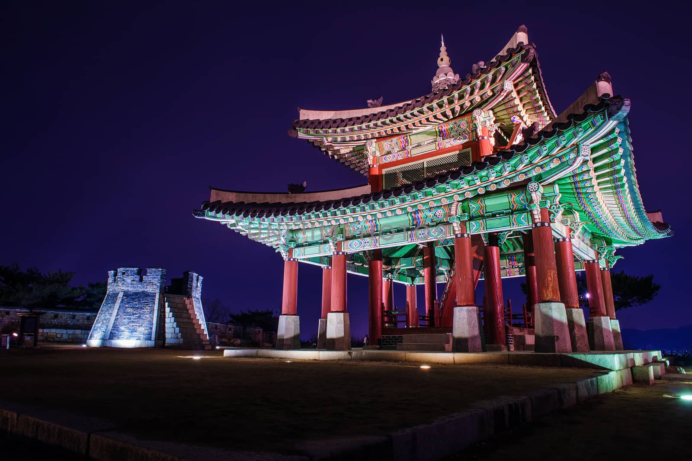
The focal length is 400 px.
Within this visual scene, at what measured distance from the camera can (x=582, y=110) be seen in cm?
918

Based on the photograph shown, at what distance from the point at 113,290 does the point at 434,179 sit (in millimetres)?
28130

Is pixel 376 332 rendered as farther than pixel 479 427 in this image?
Yes

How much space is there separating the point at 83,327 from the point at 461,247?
30.2 metres

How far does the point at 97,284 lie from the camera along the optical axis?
128 ft

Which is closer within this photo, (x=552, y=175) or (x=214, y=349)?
(x=552, y=175)

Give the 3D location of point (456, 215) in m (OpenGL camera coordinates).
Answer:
(3.41, 0.45, -12.48)

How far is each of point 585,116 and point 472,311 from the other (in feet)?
18.7

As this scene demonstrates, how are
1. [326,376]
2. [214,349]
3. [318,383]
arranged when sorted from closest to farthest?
[318,383], [326,376], [214,349]

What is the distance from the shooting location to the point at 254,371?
766cm

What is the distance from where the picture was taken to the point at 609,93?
843 centimetres

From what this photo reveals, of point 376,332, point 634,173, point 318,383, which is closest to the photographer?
point 318,383

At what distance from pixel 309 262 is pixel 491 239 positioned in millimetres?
7550

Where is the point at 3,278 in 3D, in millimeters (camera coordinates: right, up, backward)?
(-26904, -3802, -31766)

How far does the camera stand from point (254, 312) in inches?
1813

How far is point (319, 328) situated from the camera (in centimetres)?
1727

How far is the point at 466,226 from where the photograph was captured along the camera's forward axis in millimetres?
12453

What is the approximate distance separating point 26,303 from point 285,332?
89.3 feet

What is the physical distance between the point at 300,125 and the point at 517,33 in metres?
8.38

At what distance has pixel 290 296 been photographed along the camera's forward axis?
15812 mm

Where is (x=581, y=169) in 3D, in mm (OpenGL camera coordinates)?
(5892, 1537, -10125)

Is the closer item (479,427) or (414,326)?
(479,427)

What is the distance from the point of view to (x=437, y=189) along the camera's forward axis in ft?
40.0
